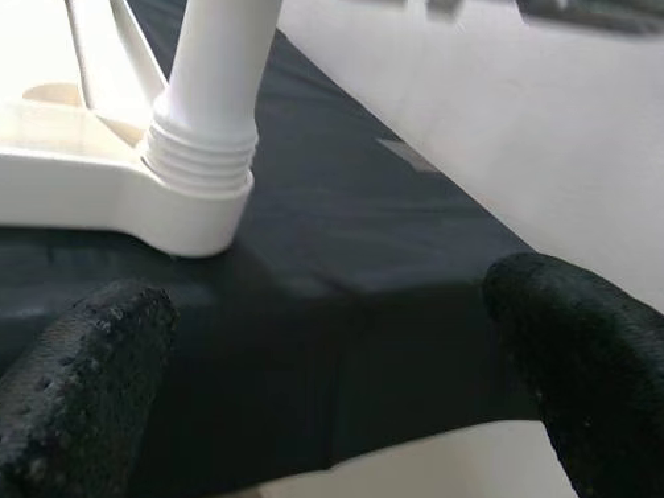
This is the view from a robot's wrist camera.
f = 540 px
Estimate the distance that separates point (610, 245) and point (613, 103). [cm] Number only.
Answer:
11.0
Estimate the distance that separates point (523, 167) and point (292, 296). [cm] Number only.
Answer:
29.6
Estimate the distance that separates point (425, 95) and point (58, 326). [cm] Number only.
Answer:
55.0
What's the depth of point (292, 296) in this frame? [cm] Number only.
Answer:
29.0
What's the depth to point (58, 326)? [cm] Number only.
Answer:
7.2
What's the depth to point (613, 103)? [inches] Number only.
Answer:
16.9
